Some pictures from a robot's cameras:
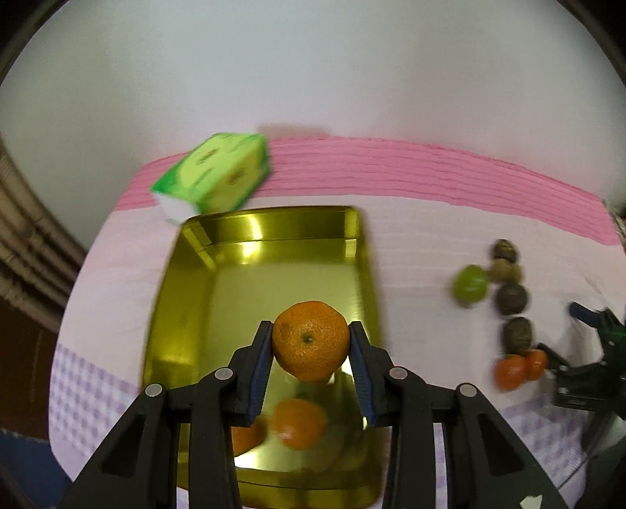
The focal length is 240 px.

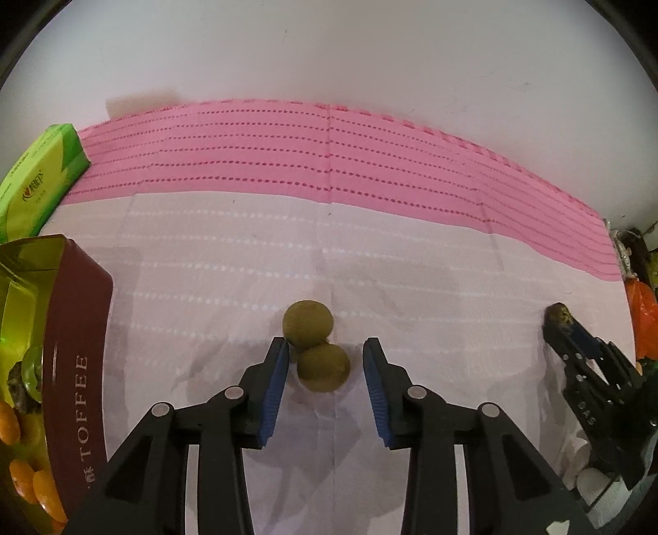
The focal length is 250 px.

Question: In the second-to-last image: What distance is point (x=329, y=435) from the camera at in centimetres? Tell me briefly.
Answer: Roughly 15.6 cm.

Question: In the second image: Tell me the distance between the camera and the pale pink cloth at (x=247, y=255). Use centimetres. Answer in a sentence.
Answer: The camera is 14.5 cm from the pale pink cloth at (x=247, y=255).

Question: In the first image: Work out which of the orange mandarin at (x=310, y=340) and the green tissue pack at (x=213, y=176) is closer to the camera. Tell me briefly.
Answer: The orange mandarin is closer.

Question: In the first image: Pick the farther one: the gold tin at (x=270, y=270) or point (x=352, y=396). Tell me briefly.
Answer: The gold tin at (x=270, y=270).

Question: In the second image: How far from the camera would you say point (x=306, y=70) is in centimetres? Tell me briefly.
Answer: Looks like 19.3 cm.

